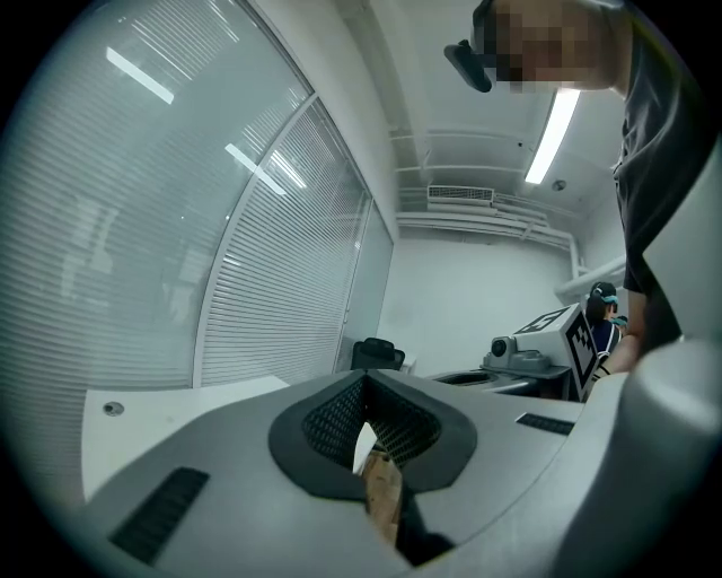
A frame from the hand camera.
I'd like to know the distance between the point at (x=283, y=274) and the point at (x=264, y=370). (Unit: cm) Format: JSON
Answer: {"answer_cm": 51}
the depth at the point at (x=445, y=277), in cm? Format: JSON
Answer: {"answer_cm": 234}
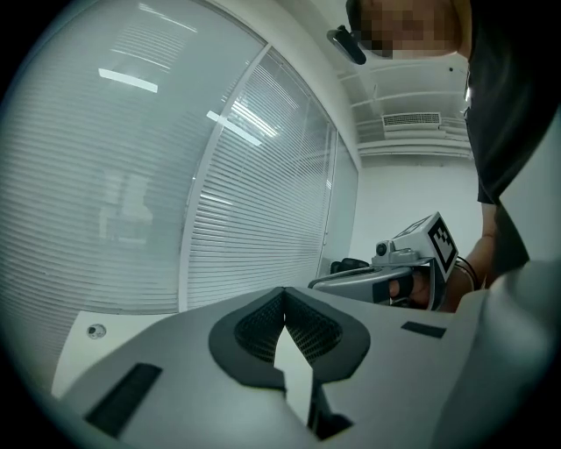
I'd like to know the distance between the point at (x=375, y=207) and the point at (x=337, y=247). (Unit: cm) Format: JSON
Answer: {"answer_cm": 102}
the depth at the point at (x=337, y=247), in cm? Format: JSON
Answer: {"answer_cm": 150}
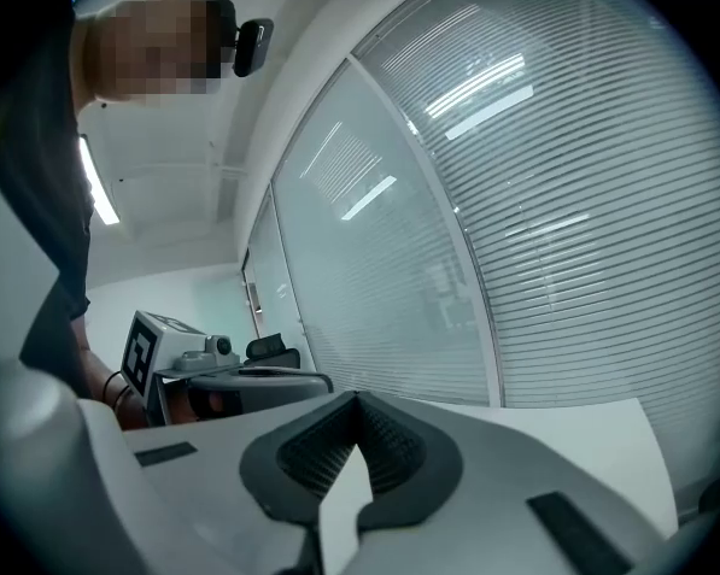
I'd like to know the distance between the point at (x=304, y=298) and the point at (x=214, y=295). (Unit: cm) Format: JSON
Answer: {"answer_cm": 225}
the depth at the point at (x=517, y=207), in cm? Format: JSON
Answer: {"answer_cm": 33}
